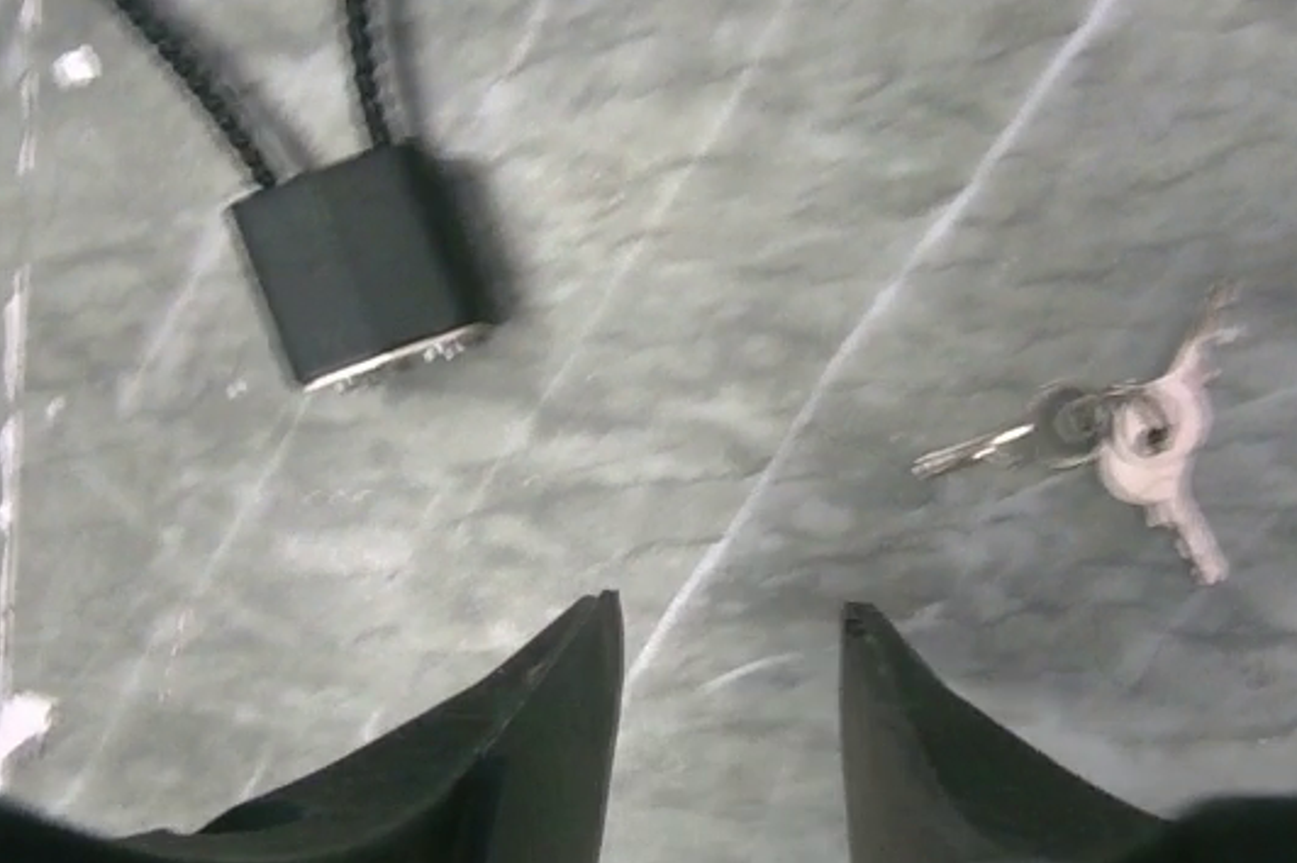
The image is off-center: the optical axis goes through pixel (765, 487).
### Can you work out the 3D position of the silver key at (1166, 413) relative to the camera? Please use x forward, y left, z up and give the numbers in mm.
(178, -68, 13)

